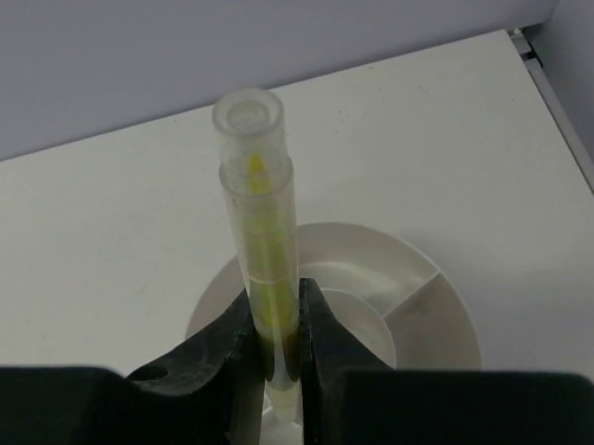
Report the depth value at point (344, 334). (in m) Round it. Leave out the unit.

0.10

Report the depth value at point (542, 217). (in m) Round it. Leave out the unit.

0.34

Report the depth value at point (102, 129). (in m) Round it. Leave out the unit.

0.40

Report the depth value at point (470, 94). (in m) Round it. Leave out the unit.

0.38

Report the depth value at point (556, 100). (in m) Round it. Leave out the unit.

0.39

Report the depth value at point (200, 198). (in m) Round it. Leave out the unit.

0.37

